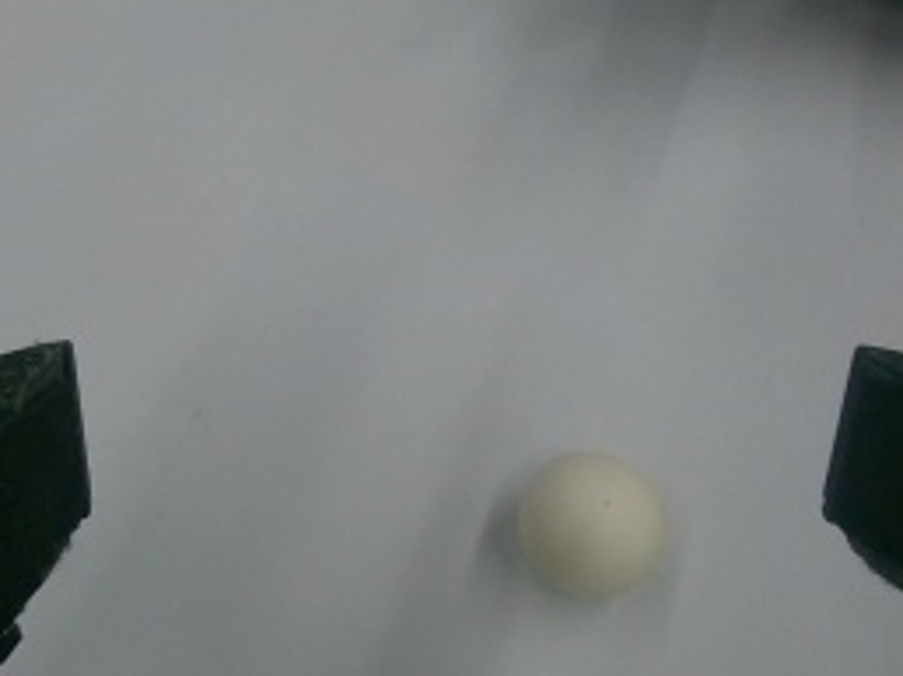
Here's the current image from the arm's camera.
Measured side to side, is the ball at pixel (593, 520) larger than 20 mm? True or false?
true
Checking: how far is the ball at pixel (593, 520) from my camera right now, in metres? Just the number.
0.201
